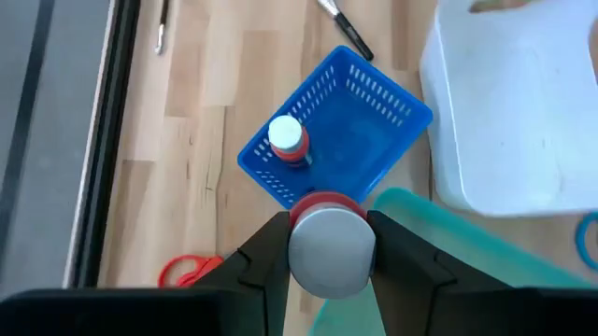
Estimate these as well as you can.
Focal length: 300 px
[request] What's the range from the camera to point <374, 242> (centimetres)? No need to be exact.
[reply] Approximately 9 centimetres.
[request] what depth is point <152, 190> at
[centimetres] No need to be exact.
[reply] About 35 centimetres.
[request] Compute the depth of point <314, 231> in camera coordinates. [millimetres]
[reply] About 86 millimetres.
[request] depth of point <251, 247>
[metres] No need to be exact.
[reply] I'd say 0.08 metres.
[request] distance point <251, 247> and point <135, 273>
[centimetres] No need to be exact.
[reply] Best guess: 32 centimetres.
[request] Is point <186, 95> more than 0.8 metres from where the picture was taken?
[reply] No
